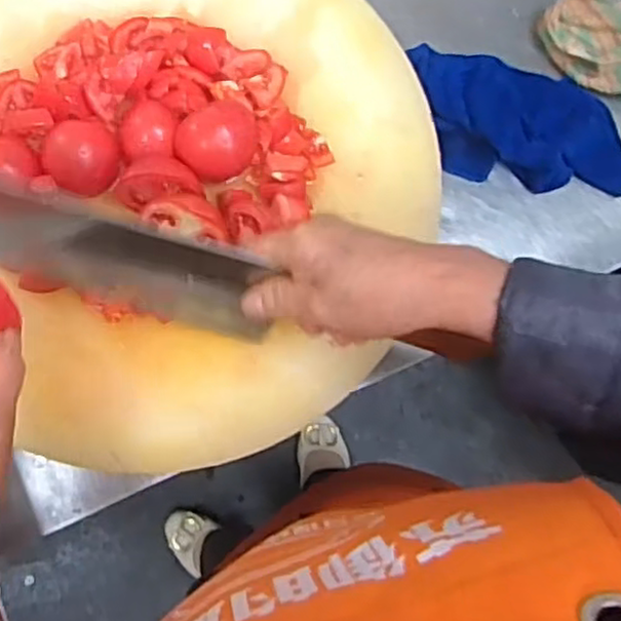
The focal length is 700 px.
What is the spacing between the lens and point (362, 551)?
11.90 inches

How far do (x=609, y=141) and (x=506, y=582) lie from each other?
1.555 ft

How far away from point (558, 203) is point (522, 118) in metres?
0.084

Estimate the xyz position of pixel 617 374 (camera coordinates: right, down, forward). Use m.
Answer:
(0.133, 0.024, 0.354)

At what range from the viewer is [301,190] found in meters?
0.535

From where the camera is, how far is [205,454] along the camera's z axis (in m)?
0.516

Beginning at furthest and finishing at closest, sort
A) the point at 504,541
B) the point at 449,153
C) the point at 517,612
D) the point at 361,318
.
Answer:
the point at 449,153 → the point at 361,318 → the point at 504,541 → the point at 517,612

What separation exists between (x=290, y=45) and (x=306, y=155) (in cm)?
10.3

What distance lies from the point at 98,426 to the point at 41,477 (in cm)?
8.7

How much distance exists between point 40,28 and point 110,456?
1.131 feet

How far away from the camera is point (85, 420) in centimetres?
50.6

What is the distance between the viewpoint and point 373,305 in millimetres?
379

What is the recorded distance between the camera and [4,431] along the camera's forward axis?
37.3 cm

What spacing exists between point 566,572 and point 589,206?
0.438 meters

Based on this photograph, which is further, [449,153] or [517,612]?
[449,153]

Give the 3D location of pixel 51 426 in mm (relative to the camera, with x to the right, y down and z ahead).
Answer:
(-189, 82, 500)

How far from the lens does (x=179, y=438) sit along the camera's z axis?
514mm

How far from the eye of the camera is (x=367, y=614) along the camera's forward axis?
0.262 m

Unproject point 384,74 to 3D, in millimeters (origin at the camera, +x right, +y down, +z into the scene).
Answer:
(57, -192, 560)

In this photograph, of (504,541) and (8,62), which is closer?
(504,541)

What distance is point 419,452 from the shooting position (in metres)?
1.354

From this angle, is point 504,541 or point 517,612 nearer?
point 517,612

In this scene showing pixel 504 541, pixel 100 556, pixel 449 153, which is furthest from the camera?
pixel 100 556
